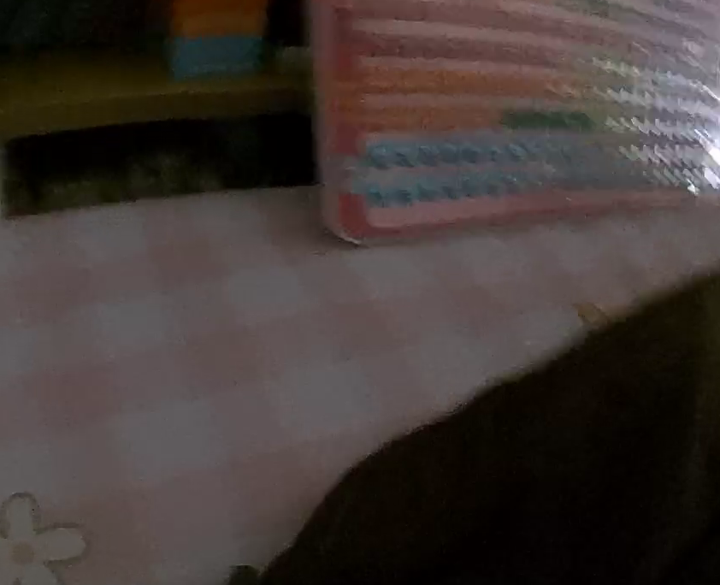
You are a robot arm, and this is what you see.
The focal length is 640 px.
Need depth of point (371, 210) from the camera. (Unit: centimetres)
26.3 cm
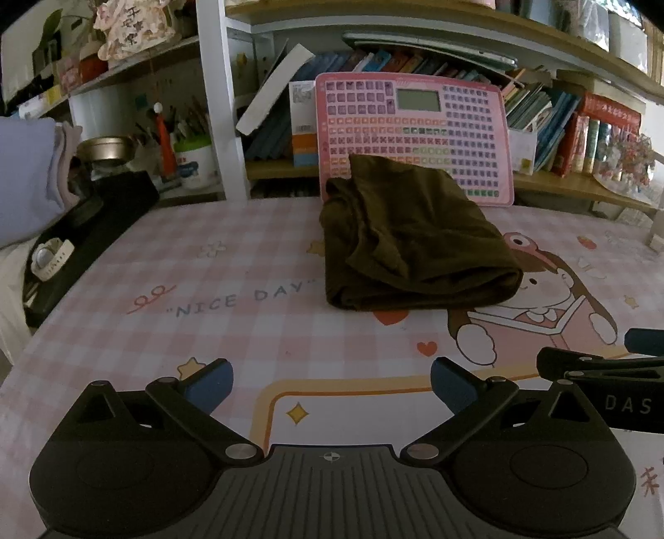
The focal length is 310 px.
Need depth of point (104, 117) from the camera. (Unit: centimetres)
53.3 cm
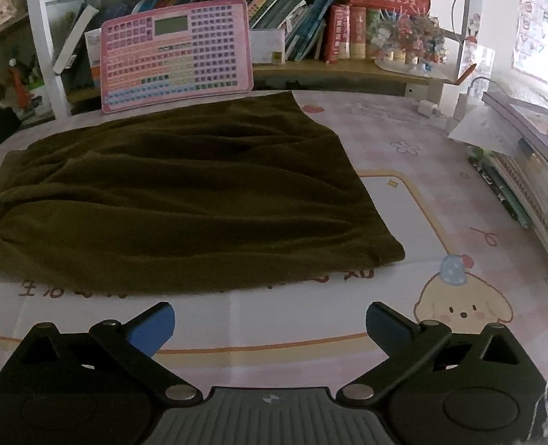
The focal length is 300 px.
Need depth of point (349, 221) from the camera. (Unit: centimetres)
27.2 cm
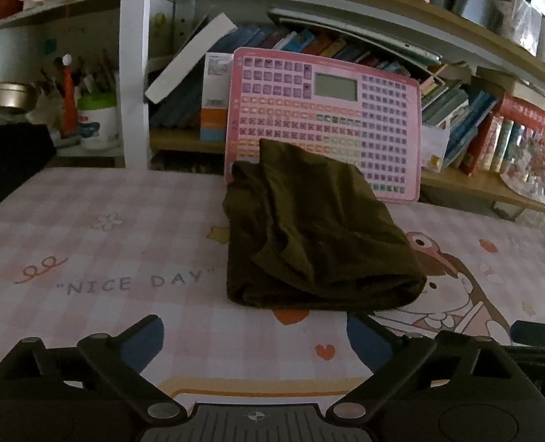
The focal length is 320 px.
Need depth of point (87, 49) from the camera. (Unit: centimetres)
60.4 cm
